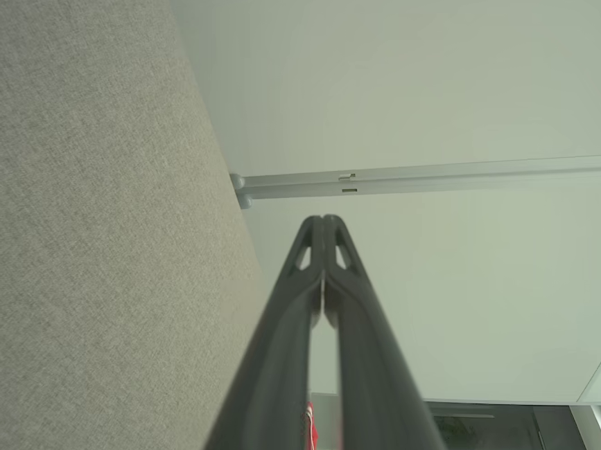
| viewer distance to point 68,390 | 0.19m |
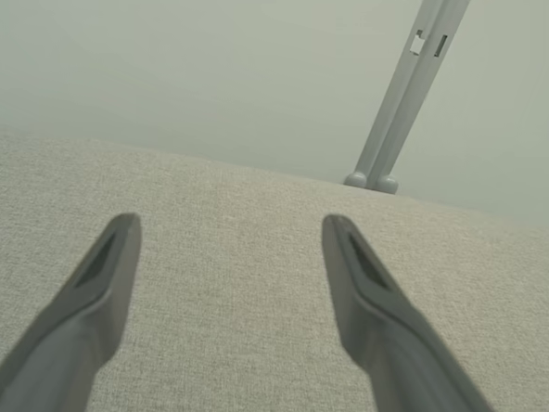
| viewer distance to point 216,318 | 0.29m |
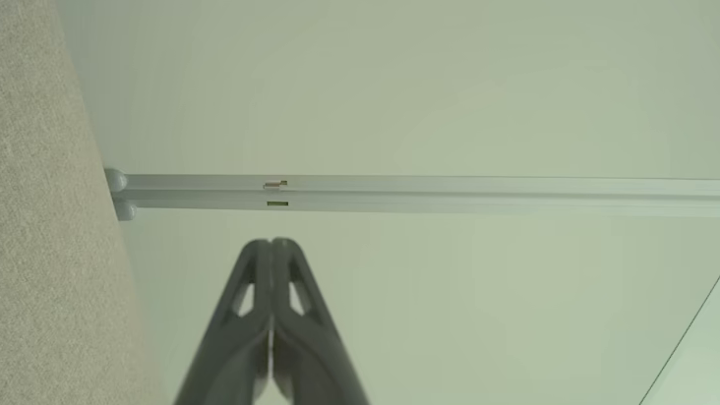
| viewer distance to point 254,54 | 0.61m |
